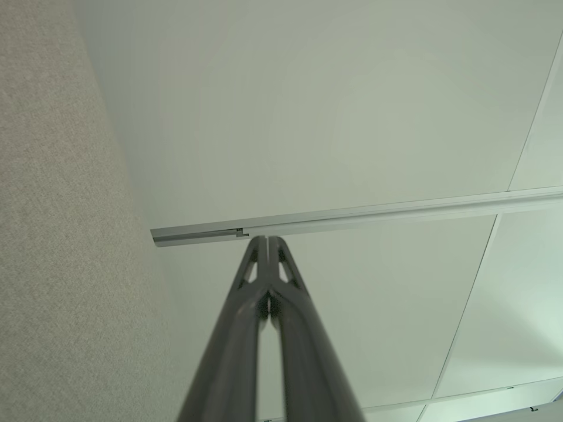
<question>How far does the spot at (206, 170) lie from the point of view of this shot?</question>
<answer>69.7 centimeters</answer>
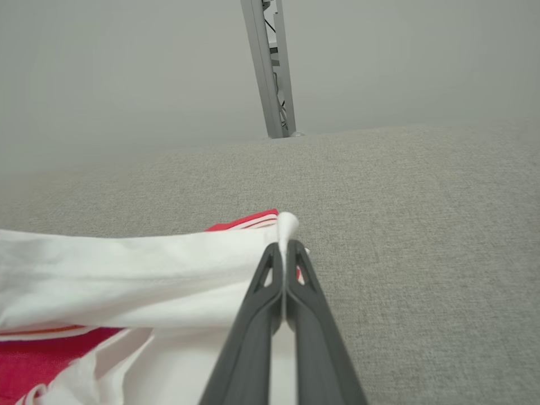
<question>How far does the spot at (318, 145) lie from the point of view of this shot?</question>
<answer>32.4 centimeters</answer>
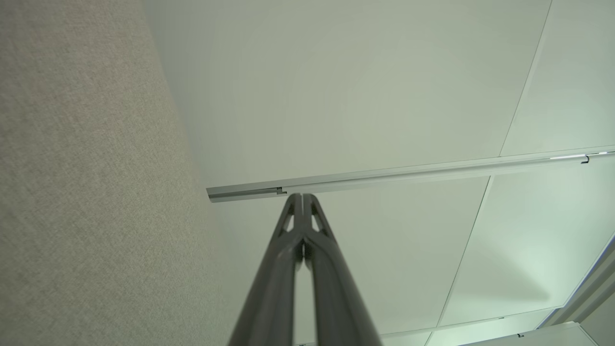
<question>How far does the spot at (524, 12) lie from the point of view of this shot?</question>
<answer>57.1 centimeters</answer>
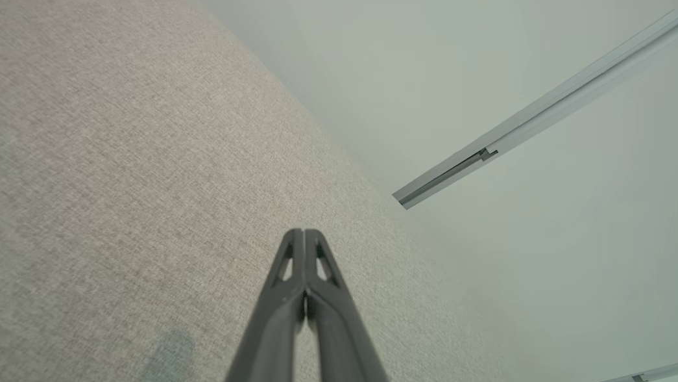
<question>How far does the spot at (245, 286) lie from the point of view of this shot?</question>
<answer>17.5 centimeters</answer>
